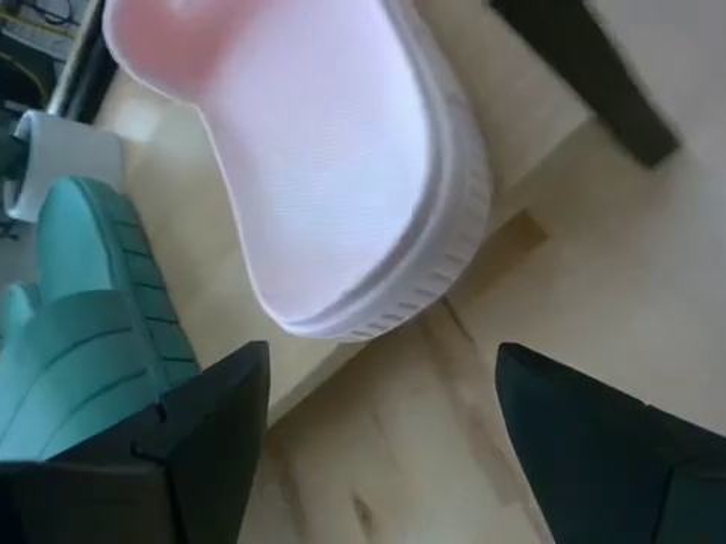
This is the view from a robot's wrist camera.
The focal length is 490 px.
- Give me the range from the camera to the spot at (x=369, y=95). Roughly is fine. Reply in plain English.
- The spot at (x=369, y=95) is at a depth of 6 inches.
- Which of the spot at (x=289, y=272) and the spot at (x=564, y=212) is at the greater distance from the camera? Reply in plain English.
- Between the spot at (x=289, y=272) and the spot at (x=564, y=212), the object deeper in the scene is the spot at (x=564, y=212).
- Is the spot at (x=469, y=238) nearer the camera than the spot at (x=528, y=491), or is it the reverse? Reply in plain English.
- Weighing the spot at (x=469, y=238) against the spot at (x=528, y=491) for camera distance, the nearer is the spot at (x=469, y=238).
- Is the spot at (x=640, y=482) farther from the camera than the spot at (x=315, y=49), or is it the other way around? Reply in plain English.
- Measured from the camera, the farther of the spot at (x=640, y=482) and the spot at (x=315, y=49) is the spot at (x=315, y=49).
- Could you tell me how far apart the spot at (x=564, y=212) and the spot at (x=640, y=482) really are? Roughly is fine. Reply in plain English.
- In the real scene, the spot at (x=564, y=212) and the spot at (x=640, y=482) are separated by 5 inches, point to point.
